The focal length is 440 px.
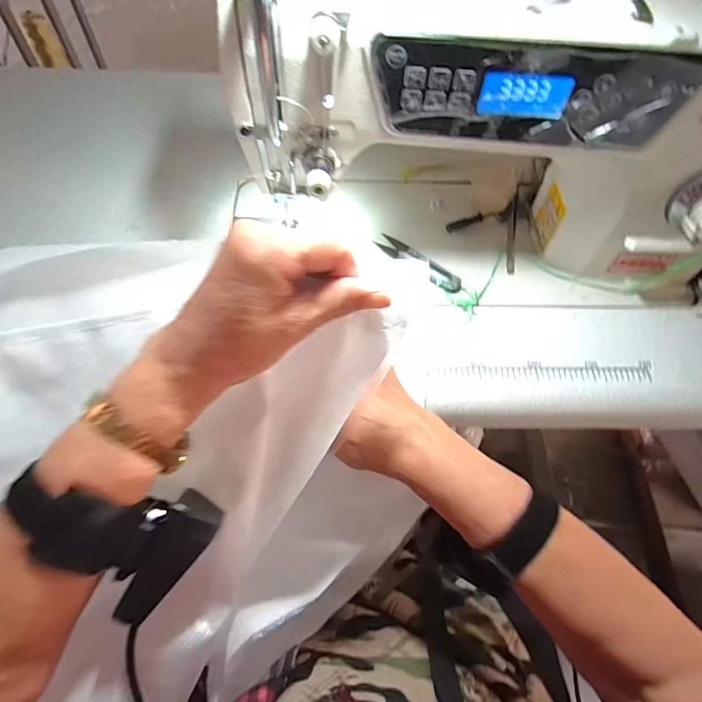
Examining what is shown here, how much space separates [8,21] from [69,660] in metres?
1.719

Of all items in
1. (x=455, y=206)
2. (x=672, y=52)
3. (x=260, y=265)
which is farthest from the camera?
(x=455, y=206)

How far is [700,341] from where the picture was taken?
0.395 metres

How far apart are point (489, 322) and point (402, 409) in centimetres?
14.9

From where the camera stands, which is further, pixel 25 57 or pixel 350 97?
pixel 25 57

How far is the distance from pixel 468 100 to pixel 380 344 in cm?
17.6

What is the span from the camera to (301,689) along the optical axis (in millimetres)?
323

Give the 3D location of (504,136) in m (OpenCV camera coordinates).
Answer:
(0.107, -0.150, 0.308)

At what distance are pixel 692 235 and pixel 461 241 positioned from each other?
189 mm

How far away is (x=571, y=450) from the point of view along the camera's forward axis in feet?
3.107

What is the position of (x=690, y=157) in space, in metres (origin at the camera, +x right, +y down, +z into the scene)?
(0.249, -0.142, 0.322)

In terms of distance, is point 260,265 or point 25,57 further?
point 25,57

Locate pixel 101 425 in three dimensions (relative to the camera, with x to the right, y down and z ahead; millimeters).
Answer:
(-122, 36, 215)

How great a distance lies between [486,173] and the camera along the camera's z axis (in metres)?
0.489

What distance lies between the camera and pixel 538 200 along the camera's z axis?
448 millimetres

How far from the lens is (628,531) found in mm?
861

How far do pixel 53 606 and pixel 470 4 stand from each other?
39.7 cm

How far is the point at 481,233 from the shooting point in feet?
1.495

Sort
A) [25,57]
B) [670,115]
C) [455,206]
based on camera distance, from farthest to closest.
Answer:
1. [25,57]
2. [455,206]
3. [670,115]

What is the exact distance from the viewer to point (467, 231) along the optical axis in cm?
46.0

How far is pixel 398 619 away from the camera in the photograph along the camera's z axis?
1.296 ft

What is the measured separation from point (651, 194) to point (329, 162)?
260 mm

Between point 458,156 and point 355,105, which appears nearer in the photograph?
point 355,105
